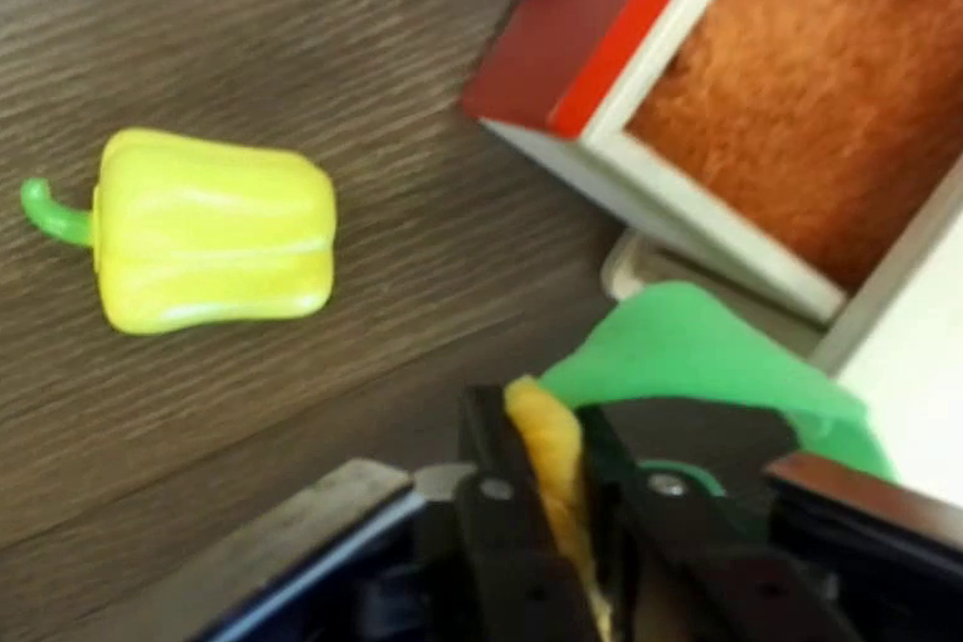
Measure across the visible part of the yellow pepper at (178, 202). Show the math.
Real span ≈ 4.7 cm
Endpoints: (170, 132), (193, 326)
Span in pixels = √((193 − 170)² + (326 − 132)²) = 195 px
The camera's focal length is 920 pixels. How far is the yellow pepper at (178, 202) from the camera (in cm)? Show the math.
Distance = focal length × real span / span in pixels = 920 × 4.7 / 195 = 22.2 cm
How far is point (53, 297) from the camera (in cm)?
25.9
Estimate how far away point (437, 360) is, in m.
0.279
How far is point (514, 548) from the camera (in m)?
0.114
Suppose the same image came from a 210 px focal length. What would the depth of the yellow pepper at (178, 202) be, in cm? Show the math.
Distance = focal length × real span / span in pixels = 210 × 4.7 / 195 = 5.1 cm
